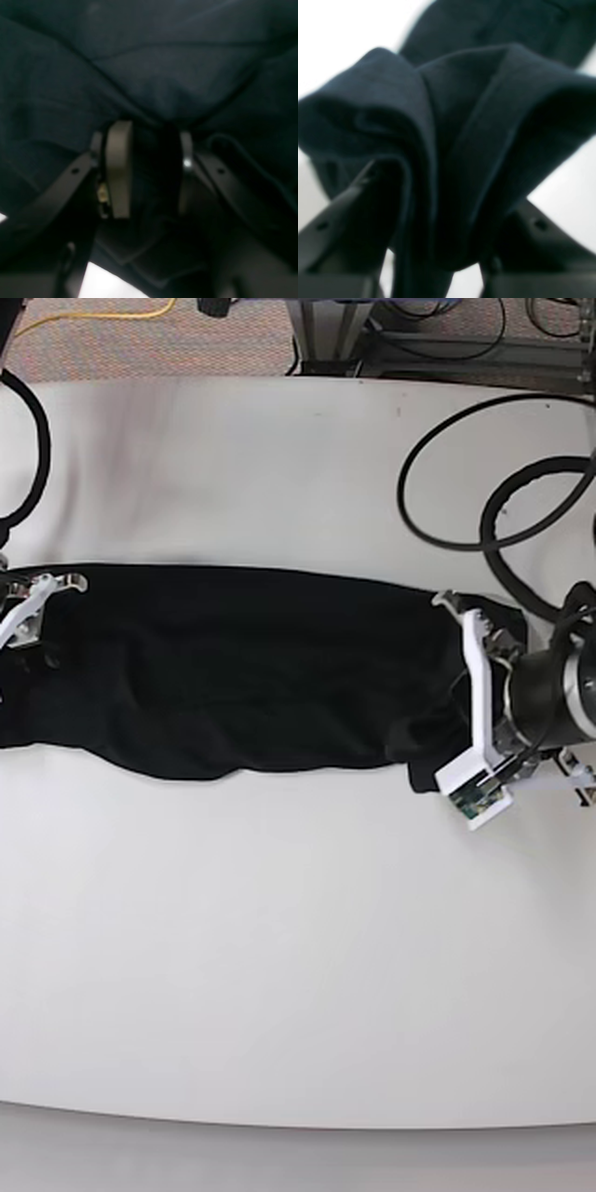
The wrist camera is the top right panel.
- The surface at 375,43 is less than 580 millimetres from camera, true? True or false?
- true
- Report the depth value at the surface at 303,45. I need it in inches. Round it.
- Maybe 9 inches.
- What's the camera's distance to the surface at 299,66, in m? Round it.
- Maybe 0.23 metres.
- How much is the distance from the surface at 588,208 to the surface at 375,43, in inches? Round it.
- Around 12 inches.
